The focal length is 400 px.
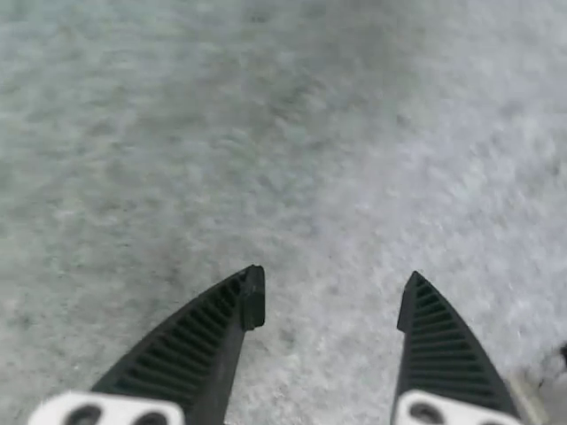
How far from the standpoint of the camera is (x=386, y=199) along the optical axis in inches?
7.84

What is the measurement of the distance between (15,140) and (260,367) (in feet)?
0.54

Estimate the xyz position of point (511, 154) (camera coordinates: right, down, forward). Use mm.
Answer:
(108, -29, 198)

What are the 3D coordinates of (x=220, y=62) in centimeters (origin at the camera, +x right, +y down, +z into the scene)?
(-3.2, -6.7, 17.9)

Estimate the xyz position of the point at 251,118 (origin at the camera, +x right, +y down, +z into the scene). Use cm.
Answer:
(-1.9, -4.4, 18.6)

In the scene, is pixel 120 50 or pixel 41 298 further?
pixel 41 298

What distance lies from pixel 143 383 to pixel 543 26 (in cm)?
21.7

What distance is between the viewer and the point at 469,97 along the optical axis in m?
0.19

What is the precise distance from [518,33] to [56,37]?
0.21 m

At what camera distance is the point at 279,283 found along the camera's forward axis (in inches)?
8.11

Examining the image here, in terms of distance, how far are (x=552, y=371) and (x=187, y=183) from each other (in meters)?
0.23

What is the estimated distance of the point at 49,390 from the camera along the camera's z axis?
0.693ft

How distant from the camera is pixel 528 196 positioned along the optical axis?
20.3 cm

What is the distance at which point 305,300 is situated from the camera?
0.686 feet

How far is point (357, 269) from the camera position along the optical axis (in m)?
0.21

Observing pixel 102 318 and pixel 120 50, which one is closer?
pixel 120 50

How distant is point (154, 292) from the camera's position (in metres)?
0.20

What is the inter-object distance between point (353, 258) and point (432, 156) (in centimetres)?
6.4

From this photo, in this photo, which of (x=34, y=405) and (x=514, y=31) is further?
(x=34, y=405)

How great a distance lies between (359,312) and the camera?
21.3 cm

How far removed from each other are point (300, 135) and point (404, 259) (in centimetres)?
8.4
